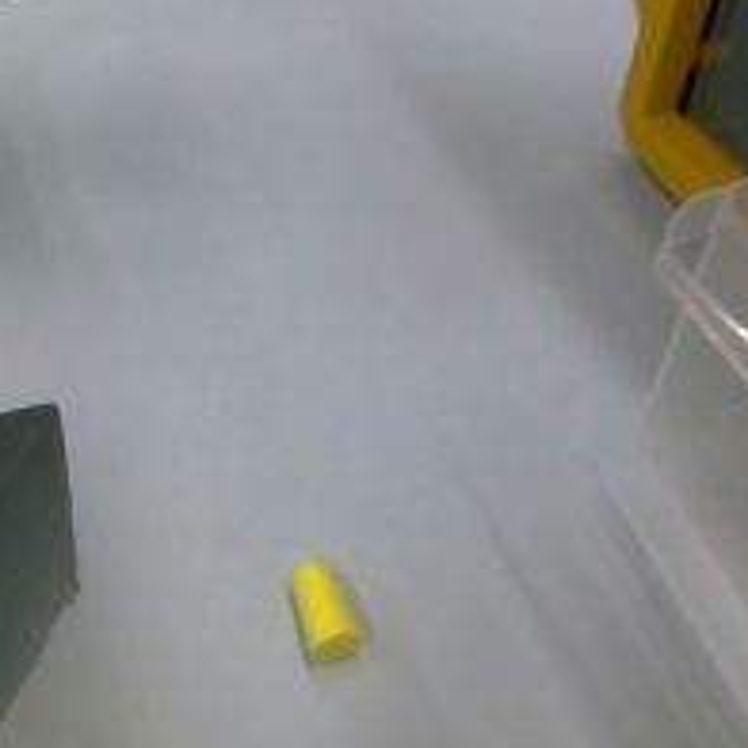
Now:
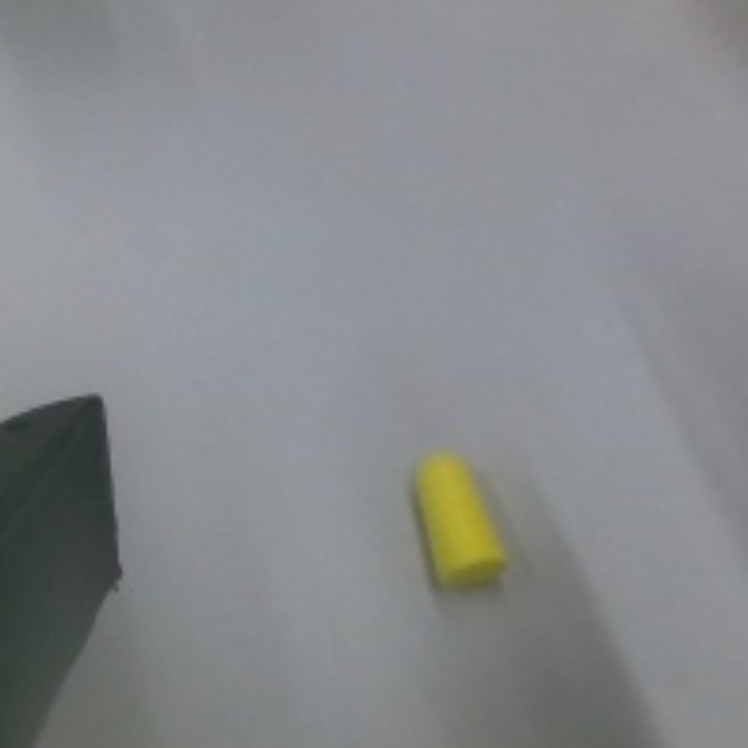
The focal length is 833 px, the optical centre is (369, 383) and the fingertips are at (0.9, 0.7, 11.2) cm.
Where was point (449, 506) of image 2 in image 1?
[316, 597]
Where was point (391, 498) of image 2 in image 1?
[273, 595]
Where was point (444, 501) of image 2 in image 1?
[312, 594]
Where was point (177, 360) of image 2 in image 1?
[103, 493]
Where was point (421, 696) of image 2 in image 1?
[299, 745]
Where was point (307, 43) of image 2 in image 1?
[203, 253]
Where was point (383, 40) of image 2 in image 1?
[263, 250]
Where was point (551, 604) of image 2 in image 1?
[397, 671]
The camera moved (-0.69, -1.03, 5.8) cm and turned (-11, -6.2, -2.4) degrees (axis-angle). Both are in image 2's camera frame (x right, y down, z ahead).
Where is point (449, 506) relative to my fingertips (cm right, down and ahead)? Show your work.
Match in image 1: (316, 597)
Lens distortion: small
Without the rotation = (316, 597) rotated by (11, 6.2, 2.4) degrees = (401, 432)
Parallax in y = 432 - 506 = -74 px
Pixels from centre = 432 - 383 = 49 px
Depth = (focal length · move down - pixels from centre · move ahead) / parallax = (833 · (-1.03) - 49 · 5.8) / (-74) = (-857.99 - 284.2) / (-74) = -1142.19 / (-74) = 15.4 cm
Right of the camera = (x - centre x) · depth / focal length = (449 - 369) · 15.4 / 833 = 1.5 cm
Down from the camera = (y - centre y) · depth / focal length = (506 - 383) · 15.4 / 833 = 2.3 cm
Offset = (right, down, depth) - fingertips = (1.5, 2.3, 15.4) - (0.9, 0.7, 11.2) = (0.6, 1.6, 4.2) cm
Would the fingertips close on that exact spot? no
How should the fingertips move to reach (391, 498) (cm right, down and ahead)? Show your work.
Match in image 1: (273, 595)
Lens distortion: small
Without the rotation = (273, 595) rotated by (11, 6.2, 2.4) degrees = (360, 428)
Parallax in y = 428 - 498 = -70 px
Pixels from centre = 428 - 383 = 45 px
Depth = (focal length · move down - pixels from centre · move ahead) / parallax = (833 · (-1.03) - 45 · 5.8) / (-70) = (-857.99 - 261) / (-70) = -1118.99 / (-70) = 16.0 cm
Right of the camera = (x - centre x) · depth / focal length = (391 - 369) · 16.0 / 833 = 0.4 cm
Down from the camera = (y - centre y) · depth / focal length = (498 - 383) · 16.0 / 833 = 2.2 cm
Offset = (right, down, depth) - fingertips = (0.4, 2.2, 16.0) - (0.9, 0.7, 11.2) = (-0.5, 1.5, 4.8) cm
Would the fingertips close on that exact spot? no
